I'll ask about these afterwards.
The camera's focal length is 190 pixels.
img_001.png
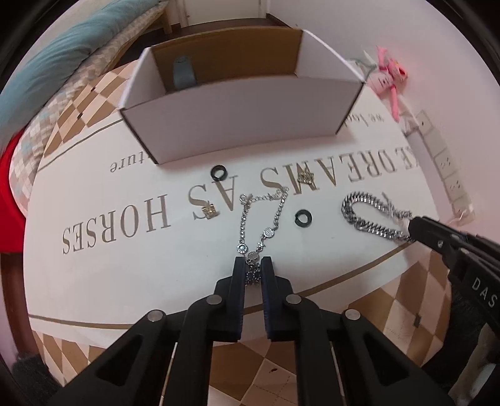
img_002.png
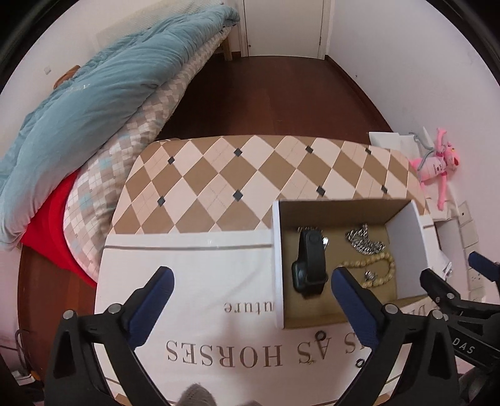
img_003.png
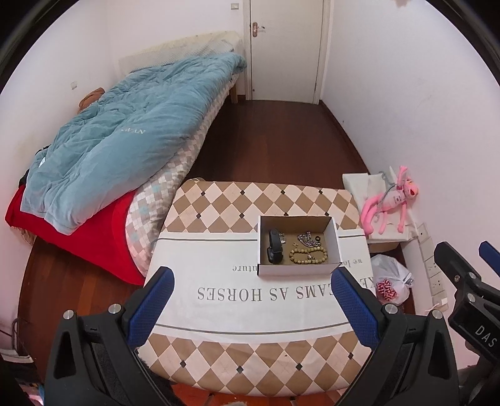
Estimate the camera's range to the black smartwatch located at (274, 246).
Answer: ~41.2 centimetres
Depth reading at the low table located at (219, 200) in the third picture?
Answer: ~55.6 centimetres
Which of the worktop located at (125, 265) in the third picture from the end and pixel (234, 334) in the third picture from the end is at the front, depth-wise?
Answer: pixel (234, 334) in the third picture from the end
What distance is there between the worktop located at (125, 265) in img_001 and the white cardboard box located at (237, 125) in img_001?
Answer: ~14.4 centimetres
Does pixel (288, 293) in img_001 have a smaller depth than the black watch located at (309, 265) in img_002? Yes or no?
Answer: yes
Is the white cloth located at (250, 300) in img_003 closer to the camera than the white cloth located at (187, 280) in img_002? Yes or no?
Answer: no
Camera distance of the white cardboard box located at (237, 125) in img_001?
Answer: ~13.5 centimetres
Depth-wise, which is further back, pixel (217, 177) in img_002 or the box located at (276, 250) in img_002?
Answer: pixel (217, 177) in img_002
